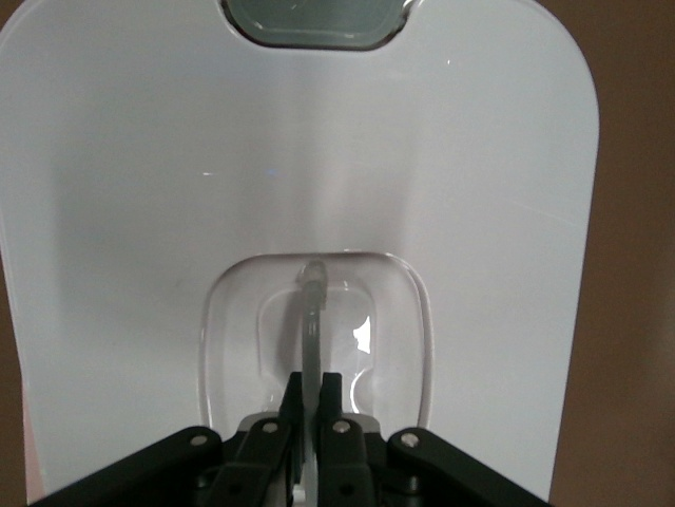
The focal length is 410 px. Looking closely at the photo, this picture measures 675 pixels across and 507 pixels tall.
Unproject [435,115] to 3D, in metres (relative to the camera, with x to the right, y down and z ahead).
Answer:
(0.037, -0.056, 0.161)

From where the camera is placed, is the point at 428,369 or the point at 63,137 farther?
the point at 428,369

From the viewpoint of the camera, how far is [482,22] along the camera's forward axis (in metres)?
0.149

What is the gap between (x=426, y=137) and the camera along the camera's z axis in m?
0.163

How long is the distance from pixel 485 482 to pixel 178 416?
136mm

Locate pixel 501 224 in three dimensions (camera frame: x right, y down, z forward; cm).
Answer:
(6.9, -1.4, 17.5)

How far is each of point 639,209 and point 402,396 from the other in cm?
32.8

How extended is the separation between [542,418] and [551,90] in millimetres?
151

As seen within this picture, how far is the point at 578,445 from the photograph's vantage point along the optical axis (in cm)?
42.0

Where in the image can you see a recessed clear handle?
(312, 316)

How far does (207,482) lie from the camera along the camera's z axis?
0.107 meters

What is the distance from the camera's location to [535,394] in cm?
19.5

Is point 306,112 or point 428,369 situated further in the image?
point 428,369

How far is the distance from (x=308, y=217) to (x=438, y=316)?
0.074 m

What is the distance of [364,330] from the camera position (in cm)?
18.3

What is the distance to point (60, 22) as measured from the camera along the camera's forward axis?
5.46 inches

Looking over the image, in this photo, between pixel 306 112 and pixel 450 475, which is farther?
pixel 306 112

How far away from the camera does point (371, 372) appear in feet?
0.611
